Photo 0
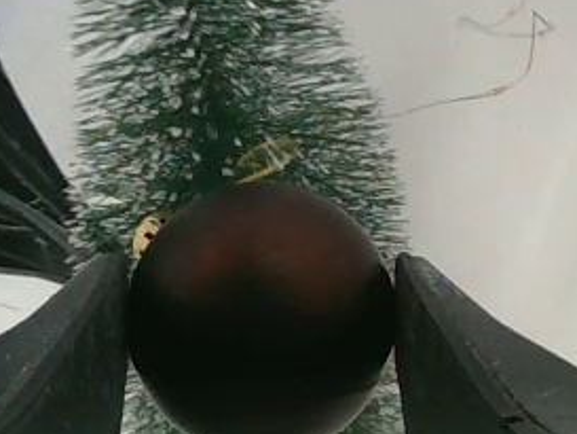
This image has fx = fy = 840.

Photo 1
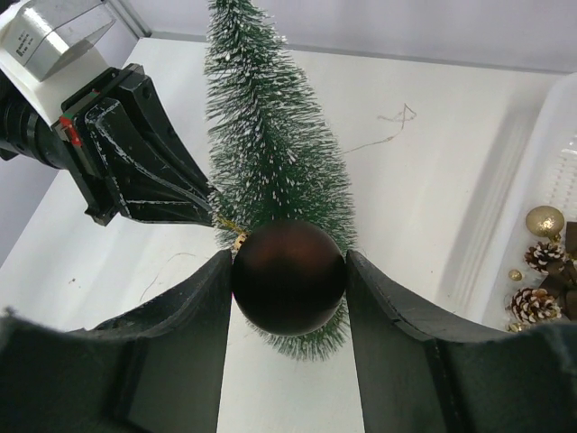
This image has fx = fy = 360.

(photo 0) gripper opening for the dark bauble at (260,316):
0.045 m.
